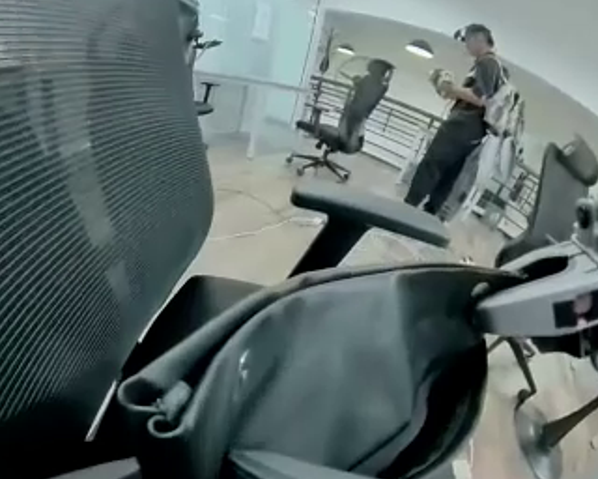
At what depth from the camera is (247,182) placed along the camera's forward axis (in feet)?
8.44

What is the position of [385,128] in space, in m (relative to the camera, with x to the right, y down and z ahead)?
(1.697, -2.124, 5.668)

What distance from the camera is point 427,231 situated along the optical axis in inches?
17.57

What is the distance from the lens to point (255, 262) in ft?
5.02

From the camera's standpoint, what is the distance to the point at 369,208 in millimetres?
436

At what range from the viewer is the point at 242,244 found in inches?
64.82

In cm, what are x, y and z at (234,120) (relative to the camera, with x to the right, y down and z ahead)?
(-91.8, -190.2, 441.5)

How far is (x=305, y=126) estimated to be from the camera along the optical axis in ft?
10.19

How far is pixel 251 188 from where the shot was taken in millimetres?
2460

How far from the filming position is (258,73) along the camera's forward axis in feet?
14.31

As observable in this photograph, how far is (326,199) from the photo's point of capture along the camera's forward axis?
1.404 ft

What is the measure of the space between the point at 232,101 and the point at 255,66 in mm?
660

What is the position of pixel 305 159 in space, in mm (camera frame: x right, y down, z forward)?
(101, -990, 3689)

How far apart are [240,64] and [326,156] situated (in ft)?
6.55
